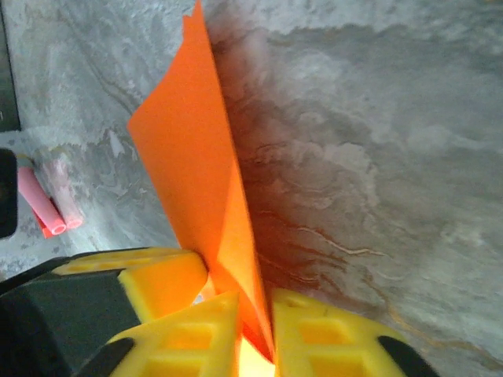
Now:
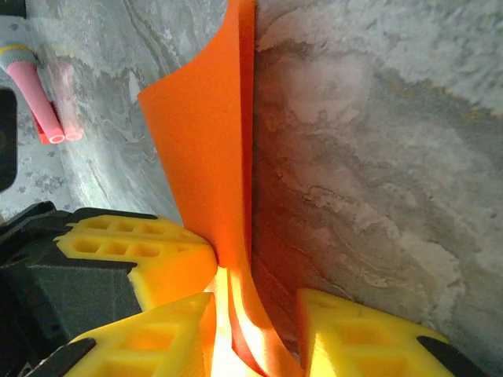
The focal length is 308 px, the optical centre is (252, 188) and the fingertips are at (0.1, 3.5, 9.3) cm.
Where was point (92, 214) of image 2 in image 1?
[86, 254]
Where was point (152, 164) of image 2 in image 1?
[142, 206]
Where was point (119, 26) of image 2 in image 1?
[95, 97]
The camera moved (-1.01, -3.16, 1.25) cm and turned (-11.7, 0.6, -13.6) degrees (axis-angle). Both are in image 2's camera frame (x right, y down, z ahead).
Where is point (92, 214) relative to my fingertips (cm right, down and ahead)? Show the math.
In image 1: (86, 254)
Lens distortion: small
Without the rotation = (86, 254) rotated by (11.7, -0.6, 13.6) degrees = (80, 150)
Disparity in y = 150 - 214 = -64 px
Pixels from centre = 150 - 188 = -38 px
Depth = (focal length * move down - pixels from centre * move ahead) / disparity = (308 * (-3.16) - (-38) * 1.25) / (-64) = (-973.28 - (-47.5)) / (-64) = -925.78 / (-64) = 14.5 cm
Right of the camera = (x - centre x) * depth / focal length = (92 - 252) * 14.5 / 308 = -7.5 cm
Down from the camera = (y - centre y) * depth / focal length = (214 - 188) * 14.5 / 308 = 1.2 cm
Offset = (right, down, depth) - fingertips = (-7.5, 1.2, 14.5) - (0.1, 3.5, 9.3) = (-7.6, -2.3, 5.2) cm
Between the fingers? no
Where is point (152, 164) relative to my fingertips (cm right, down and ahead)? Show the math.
In image 1: (142, 206)
Lens distortion: small
Without the rotation = (142, 206) rotated by (11.7, -0.6, 13.6) degrees = (143, 116)
Disparity in y = 116 - 164 = -48 px
Pixels from centre = 116 - 188 = -72 px
Depth = (focal length * move down - pixels from centre * move ahead) / disparity = (308 * (-3.16) - (-72) * 1.25) / (-48) = (-973.28 - (-90)) / (-48) = -883.28 / (-48) = 18.4 cm
Right of the camera = (x - centre x) * depth / focal length = (152 - 252) * 18.4 / 308 = -6.0 cm
Down from the camera = (y - centre y) * depth / focal length = (164 - 188) * 18.4 / 308 = -1.4 cm
Offset = (right, down, depth) - fingertips = (-6.0, -1.4, 18.4) - (0.1, 3.5, 9.3) = (-6.1, -4.9, 9.1) cm
Between the fingers? no
